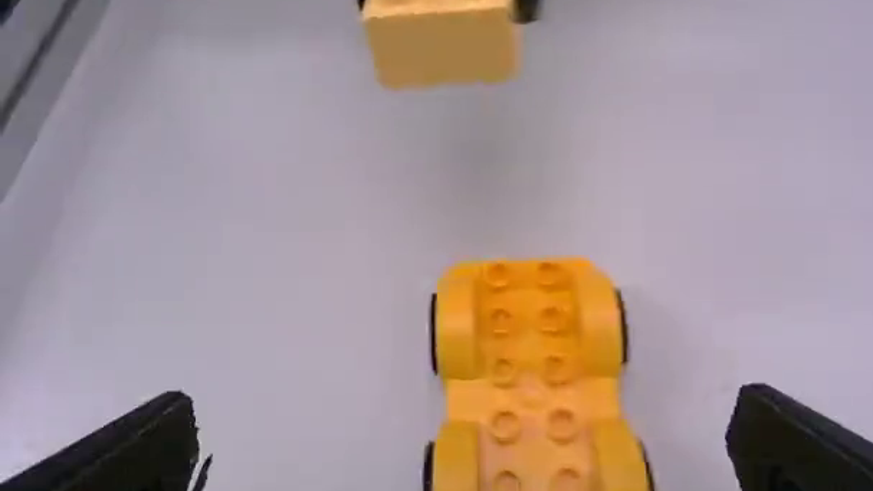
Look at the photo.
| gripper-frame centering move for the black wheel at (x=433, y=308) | left 1.0 cm and down 3.1 cm |
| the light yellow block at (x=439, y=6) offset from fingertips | left 0.6 cm, up 6.1 cm and forward 5.2 cm |
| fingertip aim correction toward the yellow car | right 1.8 cm and down 5.1 cm |
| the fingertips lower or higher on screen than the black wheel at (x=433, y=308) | lower |
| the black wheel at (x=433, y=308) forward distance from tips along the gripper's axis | 7.7 cm |
